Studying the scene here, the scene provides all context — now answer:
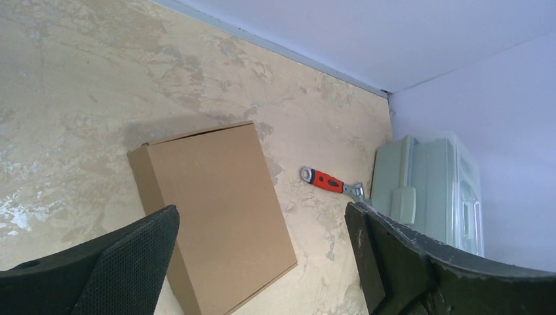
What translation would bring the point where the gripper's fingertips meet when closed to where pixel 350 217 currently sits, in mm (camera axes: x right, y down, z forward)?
(44, 6, 2)

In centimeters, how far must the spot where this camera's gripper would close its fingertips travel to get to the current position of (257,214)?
31.3

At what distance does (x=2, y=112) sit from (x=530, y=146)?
1.011 metres

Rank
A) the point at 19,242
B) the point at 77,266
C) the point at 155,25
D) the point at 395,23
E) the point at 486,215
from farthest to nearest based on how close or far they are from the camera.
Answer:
1. the point at 486,215
2. the point at 395,23
3. the point at 155,25
4. the point at 19,242
5. the point at 77,266

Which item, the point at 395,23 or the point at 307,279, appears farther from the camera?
the point at 395,23

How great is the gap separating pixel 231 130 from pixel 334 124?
0.359m

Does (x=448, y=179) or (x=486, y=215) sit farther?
(x=486, y=215)

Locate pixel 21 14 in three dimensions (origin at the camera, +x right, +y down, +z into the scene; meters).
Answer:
(-0.327, -0.183, 0.352)

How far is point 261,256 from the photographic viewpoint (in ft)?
1.455

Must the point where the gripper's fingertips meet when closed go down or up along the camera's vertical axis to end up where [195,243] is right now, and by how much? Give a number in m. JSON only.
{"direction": "down", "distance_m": 0.089}

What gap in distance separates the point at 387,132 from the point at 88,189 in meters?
0.811

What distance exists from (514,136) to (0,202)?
3.294 feet

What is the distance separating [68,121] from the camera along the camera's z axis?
0.362m

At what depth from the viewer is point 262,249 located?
17.59 inches

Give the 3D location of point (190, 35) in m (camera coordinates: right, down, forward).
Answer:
(-0.165, -0.224, 0.503)

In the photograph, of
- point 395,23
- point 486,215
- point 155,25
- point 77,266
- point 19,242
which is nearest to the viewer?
point 77,266

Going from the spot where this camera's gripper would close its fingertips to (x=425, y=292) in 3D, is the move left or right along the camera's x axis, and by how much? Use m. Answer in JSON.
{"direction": "right", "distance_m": 0.049}

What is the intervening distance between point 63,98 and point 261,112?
0.325m

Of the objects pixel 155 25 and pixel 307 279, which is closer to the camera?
pixel 155 25

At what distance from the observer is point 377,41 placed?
2.232ft

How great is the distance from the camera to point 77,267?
0.074 m

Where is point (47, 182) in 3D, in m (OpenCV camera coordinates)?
(-0.285, 0.027, 0.338)

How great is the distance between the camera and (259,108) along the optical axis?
0.576 metres

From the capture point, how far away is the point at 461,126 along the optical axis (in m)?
0.819

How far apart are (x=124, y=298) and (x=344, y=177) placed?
65.6 centimetres

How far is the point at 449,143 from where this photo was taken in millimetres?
683

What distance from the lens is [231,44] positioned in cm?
56.0
